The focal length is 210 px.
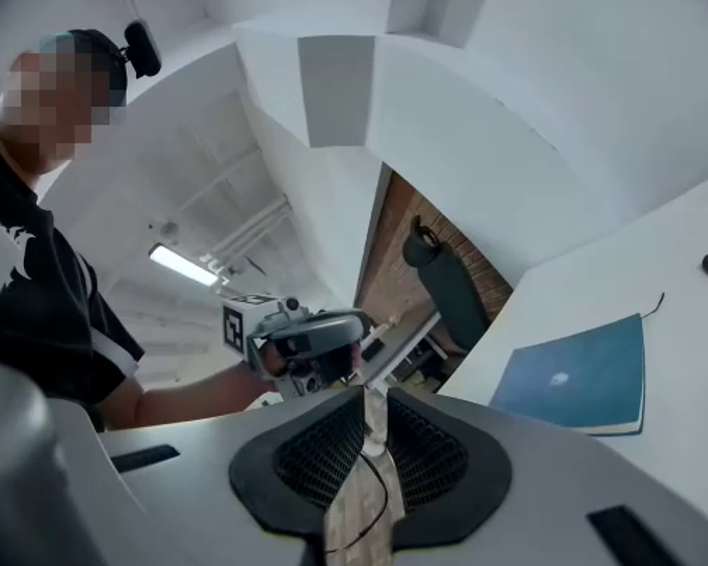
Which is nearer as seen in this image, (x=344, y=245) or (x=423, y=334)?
(x=423, y=334)

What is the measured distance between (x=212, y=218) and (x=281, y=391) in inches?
113.77

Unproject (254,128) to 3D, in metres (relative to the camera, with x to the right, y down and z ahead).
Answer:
(-1.003, -1.515, 1.735)

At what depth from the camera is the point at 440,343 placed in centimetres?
209.0

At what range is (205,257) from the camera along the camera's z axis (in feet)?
7.68

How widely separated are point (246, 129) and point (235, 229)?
56.16 inches

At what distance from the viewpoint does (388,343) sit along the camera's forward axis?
1.61 meters

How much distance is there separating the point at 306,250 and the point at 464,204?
3.66 meters

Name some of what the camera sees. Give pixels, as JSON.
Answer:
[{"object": "notebook", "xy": [580, 377]}]

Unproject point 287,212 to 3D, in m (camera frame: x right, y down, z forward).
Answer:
(-0.933, -0.970, 2.815)

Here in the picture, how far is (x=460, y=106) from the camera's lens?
1.198ft

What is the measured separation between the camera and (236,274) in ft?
10.38

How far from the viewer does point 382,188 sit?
3.467 ft

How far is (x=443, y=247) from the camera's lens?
2.280 feet

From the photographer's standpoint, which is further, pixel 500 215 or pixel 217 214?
pixel 217 214

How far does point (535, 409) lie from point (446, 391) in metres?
0.24

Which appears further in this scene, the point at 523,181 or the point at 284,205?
the point at 284,205

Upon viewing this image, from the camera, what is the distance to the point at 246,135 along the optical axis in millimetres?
1819
